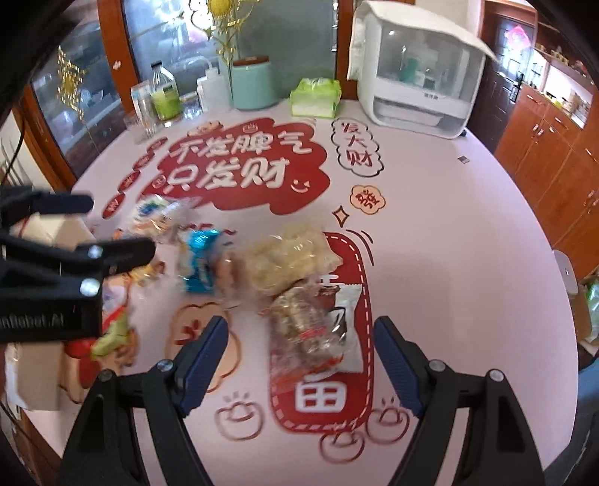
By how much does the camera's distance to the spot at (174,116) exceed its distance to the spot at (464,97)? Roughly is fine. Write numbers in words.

Sixteen centimetres.

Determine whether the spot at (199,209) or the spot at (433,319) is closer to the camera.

The spot at (433,319).

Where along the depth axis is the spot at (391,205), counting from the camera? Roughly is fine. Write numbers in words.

Twenty-eight centimetres.

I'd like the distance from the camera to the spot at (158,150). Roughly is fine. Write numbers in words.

Thirty-nine centimetres.

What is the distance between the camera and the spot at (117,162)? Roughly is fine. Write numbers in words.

Thirty-nine centimetres.

